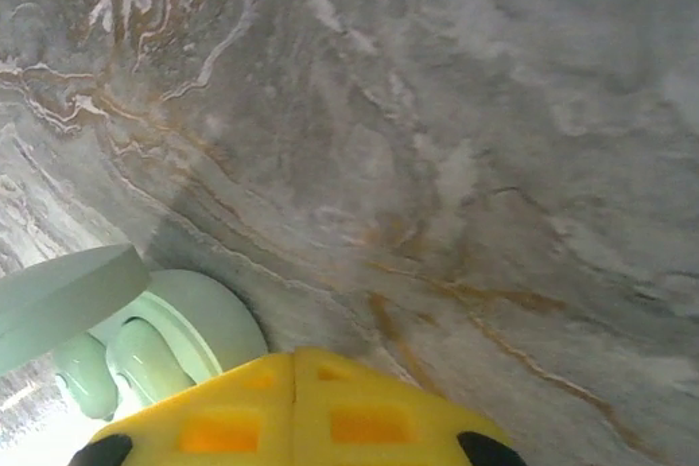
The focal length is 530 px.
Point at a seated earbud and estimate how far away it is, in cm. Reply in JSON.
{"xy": [142, 358], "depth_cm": 10.1}
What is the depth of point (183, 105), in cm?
10.3
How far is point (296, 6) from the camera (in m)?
0.082
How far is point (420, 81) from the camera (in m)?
0.074
